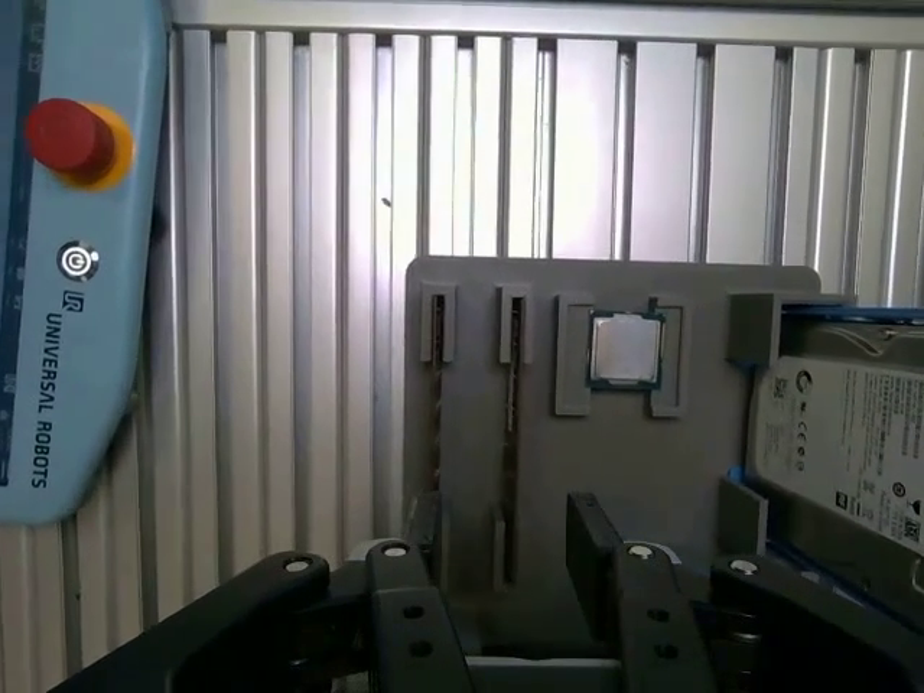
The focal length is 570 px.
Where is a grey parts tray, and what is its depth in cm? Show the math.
Location: (653, 451)
Opposite edges: (404, 441), (742, 451)
Size in pixels = sqrt((742 - 404)**2 + (451 - 441)**2) = 338 px
Actual size ~ 17.1 cm
Distance from the camera = focal length * actual size / size in pixels = 570 * 17.1 / 338 = 28.8 cm
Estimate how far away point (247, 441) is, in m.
0.288
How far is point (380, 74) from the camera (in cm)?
27.6
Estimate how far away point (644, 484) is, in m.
0.287
